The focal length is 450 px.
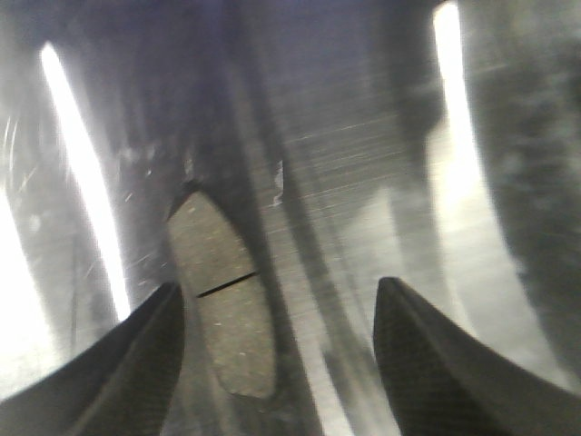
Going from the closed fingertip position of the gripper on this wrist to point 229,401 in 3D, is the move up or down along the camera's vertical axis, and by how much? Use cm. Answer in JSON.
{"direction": "down", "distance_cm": 6.3}

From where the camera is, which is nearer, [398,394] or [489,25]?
[398,394]

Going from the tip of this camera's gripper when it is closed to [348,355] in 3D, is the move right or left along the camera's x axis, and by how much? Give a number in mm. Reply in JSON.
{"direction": "right", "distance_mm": 33}

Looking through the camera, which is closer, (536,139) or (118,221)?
(118,221)

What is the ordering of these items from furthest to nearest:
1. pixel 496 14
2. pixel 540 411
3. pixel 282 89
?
pixel 496 14
pixel 282 89
pixel 540 411

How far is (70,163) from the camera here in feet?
0.728

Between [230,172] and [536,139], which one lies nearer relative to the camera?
[230,172]

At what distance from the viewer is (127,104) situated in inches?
9.17

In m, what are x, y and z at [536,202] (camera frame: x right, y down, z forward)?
(0.145, 0.002, 0.255)

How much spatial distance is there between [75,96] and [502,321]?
9.81 inches

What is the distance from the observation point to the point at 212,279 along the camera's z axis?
0.213m

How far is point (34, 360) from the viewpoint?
0.202 metres

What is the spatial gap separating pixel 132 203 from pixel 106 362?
152 mm

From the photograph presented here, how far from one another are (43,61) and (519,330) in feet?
0.931

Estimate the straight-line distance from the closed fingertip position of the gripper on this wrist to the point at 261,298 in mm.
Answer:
95

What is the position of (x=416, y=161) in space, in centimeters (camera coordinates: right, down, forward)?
(7.5, -2.1, 24.9)

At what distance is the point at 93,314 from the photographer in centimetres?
20.9

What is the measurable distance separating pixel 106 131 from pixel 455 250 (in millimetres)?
192

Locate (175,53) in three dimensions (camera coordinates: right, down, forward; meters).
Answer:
(-0.056, -0.078, 0.243)

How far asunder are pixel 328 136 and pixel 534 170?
12.1 centimetres

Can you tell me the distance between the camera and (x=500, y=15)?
0.278 meters

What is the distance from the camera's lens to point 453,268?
239mm

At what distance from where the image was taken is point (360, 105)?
0.251 meters

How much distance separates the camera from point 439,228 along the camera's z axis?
243 mm

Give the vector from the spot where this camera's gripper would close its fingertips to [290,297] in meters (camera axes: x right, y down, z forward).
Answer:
(0.005, 0.019, 0.102)

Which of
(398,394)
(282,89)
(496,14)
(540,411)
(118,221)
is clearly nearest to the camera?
(540,411)

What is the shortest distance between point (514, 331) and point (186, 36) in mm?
235
